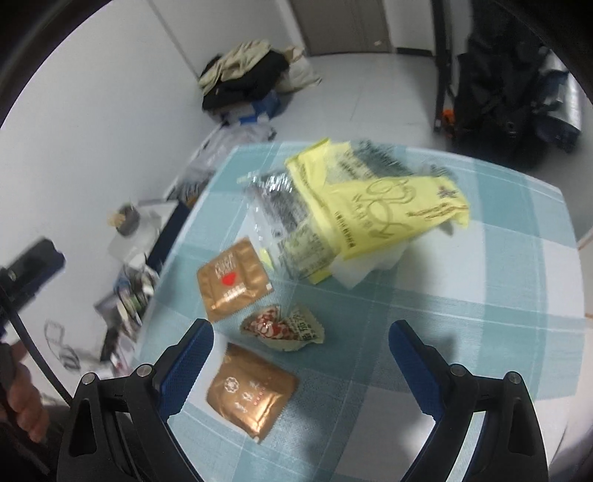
Operator: How far away does the spot at 245,185 sit from the point where this was shot, in inches? Digits only.
Robot: 9.4
Operator: How far away does the spot at 304,255 sit from the point where this was shot, in inches? Digits only.
Robot: 6.9
Operator: How far away does the spot at 175,418 sit from the point where this was shot, in inches? Digits only.
Robot: 5.9
Operator: How far away does the spot at 395,74 sit from the point where this was shot, in inches? Digits only.
Robot: 42.8
Operator: How far away does the spot at 378,149 sit from the point where this was shot, in inches? Digits only.
Robot: 7.6
